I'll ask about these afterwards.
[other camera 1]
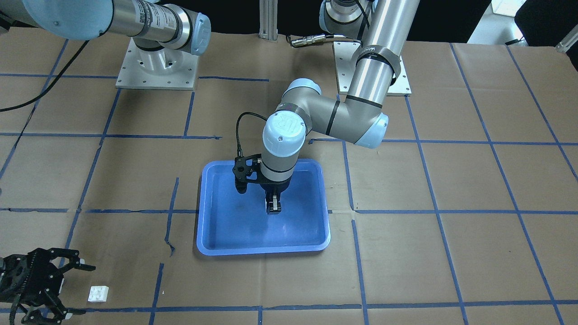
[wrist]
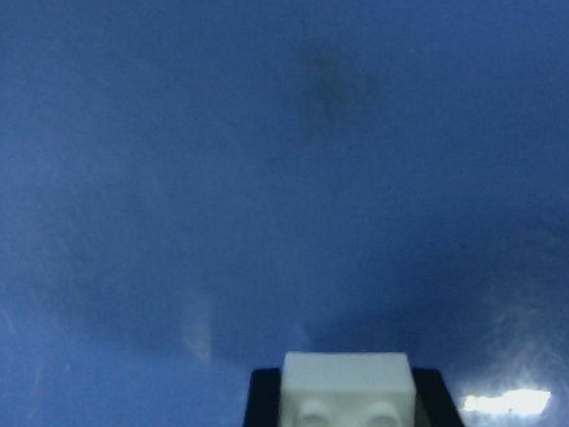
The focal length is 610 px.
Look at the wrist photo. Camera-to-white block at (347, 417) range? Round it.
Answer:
~15 cm
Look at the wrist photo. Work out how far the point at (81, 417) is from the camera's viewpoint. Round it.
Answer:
~18 cm
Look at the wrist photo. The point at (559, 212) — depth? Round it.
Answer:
~16 cm
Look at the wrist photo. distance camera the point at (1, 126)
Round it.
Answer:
~17 cm
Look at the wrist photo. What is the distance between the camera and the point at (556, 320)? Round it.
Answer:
~17 cm
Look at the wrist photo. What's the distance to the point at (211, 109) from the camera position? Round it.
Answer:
~16 cm
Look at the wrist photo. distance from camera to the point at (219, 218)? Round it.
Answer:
~17 cm
